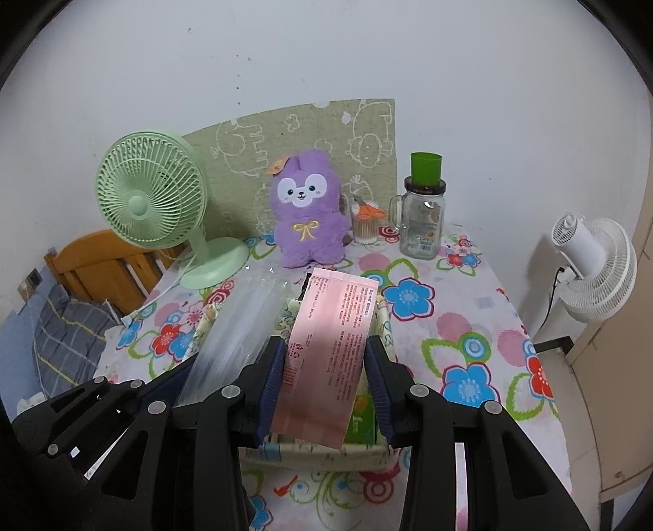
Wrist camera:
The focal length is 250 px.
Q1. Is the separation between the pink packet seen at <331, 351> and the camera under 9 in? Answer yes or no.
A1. yes

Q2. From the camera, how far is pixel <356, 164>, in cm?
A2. about 47.3 cm

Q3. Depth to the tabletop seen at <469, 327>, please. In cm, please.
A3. about 30.8 cm

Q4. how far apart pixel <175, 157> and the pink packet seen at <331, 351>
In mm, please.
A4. about 345 mm

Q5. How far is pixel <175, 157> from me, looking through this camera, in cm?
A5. about 28.3 cm

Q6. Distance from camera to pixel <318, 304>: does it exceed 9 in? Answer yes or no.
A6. no

